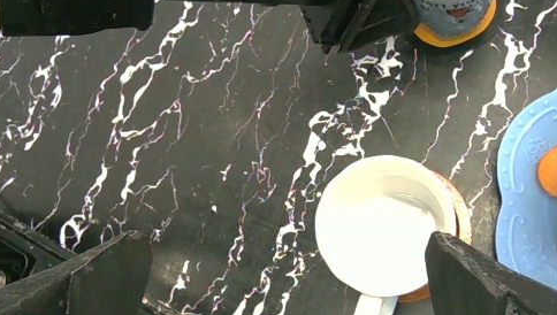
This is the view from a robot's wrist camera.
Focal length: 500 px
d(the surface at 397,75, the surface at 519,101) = 10.2 centimetres
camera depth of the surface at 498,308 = 9.0 centimetres
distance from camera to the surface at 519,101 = 39.0 centimetres
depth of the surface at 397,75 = 43.0 centimetres
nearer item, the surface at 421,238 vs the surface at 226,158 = the surface at 421,238
